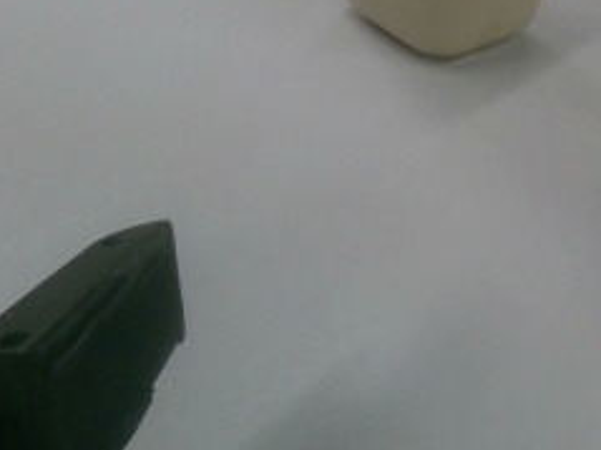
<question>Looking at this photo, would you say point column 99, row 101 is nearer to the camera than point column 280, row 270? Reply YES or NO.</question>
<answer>NO</answer>
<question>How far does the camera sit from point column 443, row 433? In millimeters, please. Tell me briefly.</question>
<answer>132 mm or so.</answer>
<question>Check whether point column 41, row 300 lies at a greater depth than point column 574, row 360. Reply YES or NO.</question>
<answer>NO</answer>
